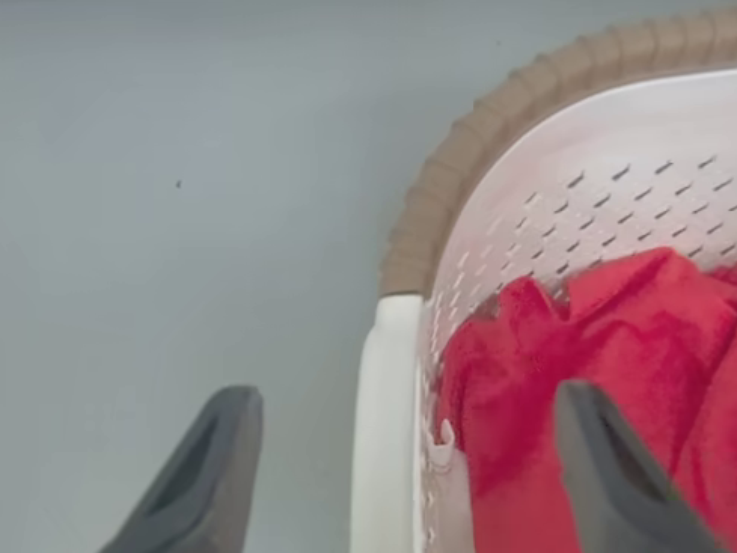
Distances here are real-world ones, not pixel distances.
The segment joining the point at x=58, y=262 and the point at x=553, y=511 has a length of 7.6 inches.
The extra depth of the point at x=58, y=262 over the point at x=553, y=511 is 1.9 inches.
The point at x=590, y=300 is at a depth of 9.2 inches.
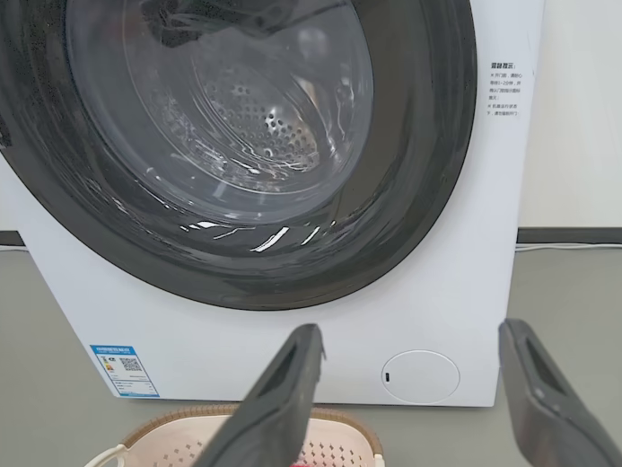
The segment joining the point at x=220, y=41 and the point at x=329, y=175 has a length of 6.9 inches.
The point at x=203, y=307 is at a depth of 24.8 inches.
